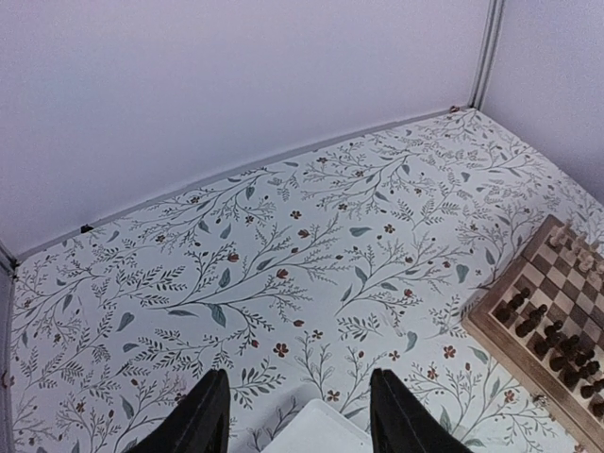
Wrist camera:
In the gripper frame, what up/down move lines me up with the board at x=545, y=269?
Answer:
down by 0.131 meters
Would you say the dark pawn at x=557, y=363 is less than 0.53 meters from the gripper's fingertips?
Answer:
yes
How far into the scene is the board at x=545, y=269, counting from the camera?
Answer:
about 0.364 meters
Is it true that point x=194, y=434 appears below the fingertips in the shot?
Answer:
yes
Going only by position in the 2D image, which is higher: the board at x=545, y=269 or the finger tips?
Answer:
the board at x=545, y=269
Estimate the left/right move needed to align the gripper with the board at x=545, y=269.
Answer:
right by 0.351 meters
